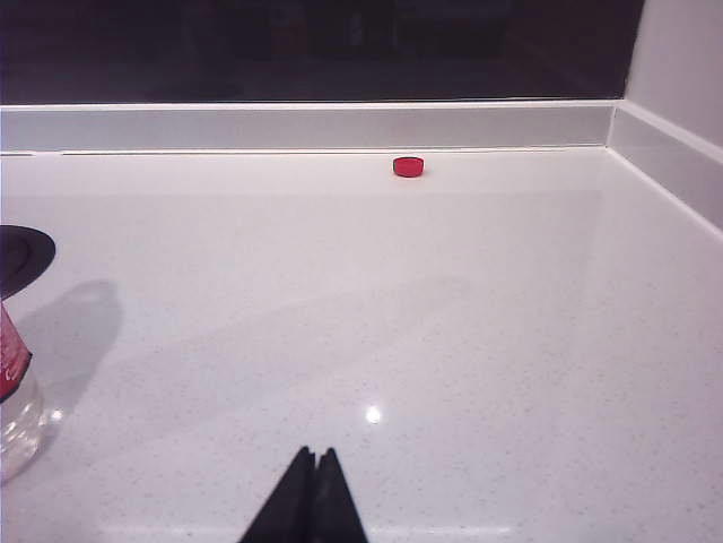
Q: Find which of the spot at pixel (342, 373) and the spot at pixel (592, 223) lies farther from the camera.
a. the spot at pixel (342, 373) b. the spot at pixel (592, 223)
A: b. the spot at pixel (592, 223)
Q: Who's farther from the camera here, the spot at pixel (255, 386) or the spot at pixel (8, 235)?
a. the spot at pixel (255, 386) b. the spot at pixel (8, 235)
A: b. the spot at pixel (8, 235)
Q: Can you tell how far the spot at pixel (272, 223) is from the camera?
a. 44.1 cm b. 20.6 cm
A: a. 44.1 cm
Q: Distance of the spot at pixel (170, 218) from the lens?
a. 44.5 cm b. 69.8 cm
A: a. 44.5 cm
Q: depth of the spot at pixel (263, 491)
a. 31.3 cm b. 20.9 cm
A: b. 20.9 cm
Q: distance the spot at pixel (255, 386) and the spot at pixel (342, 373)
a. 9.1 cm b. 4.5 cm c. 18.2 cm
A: b. 4.5 cm
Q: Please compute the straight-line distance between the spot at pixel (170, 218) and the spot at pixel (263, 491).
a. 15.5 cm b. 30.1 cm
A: b. 30.1 cm
